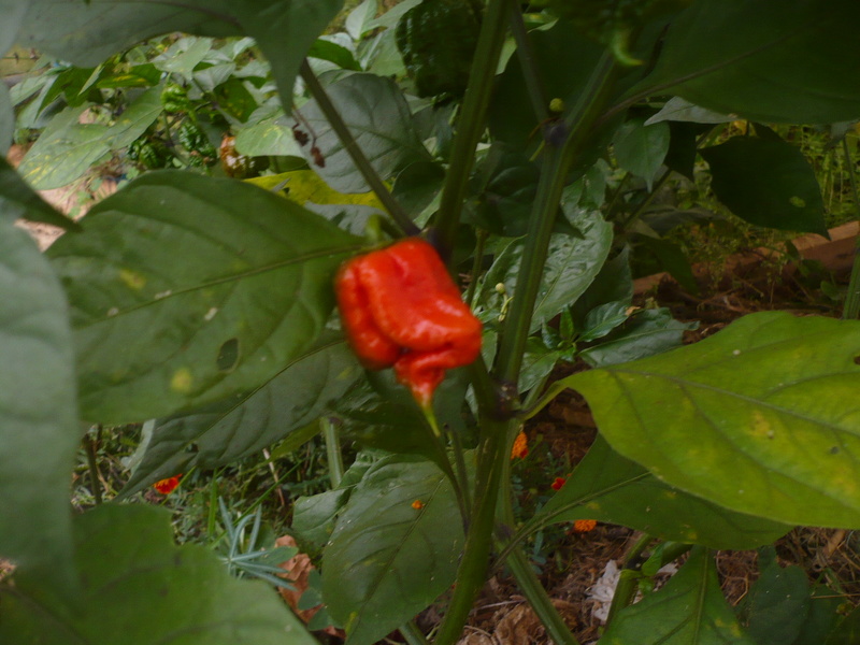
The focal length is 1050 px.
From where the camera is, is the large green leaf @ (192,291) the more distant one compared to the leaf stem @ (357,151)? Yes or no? No
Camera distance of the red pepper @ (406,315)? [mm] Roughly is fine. 287
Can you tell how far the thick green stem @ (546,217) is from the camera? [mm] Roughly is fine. 338
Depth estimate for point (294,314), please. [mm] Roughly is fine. 281
